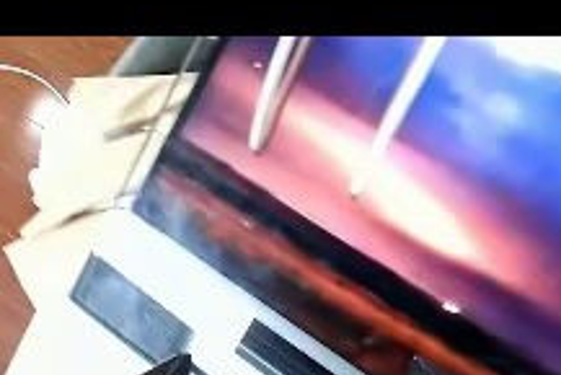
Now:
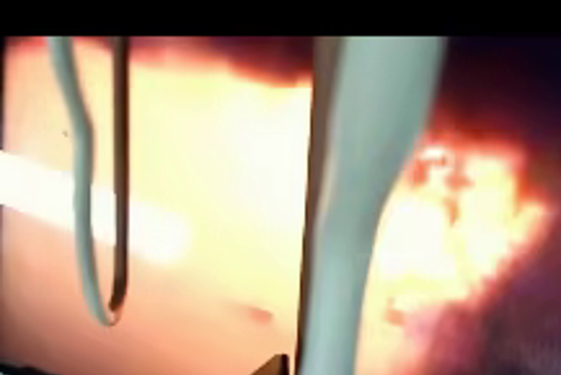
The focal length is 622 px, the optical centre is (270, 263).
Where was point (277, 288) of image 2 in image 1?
[349, 170]
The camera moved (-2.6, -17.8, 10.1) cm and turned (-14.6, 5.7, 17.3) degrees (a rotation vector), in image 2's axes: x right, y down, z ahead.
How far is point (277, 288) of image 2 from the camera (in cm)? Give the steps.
Match in image 1: (349, 170)
Lens distortion: small
Corrected for the turn = (349, 170) rotated by (14.6, -5.7, -17.3) degrees = (233, -11)
Disparity in y = -11 - 288 = -299 px
Pixels from centre = -11 - 263 = -274 px
Depth = (focal length * move down - pixels from centre * move ahead) / disparity = (622 * (-17.8) - (-274) * 10.1) / (-299) = (-11071.6 - (-2767.4)) / (-299) = -8304.2 / (-299) = 27.8 cm
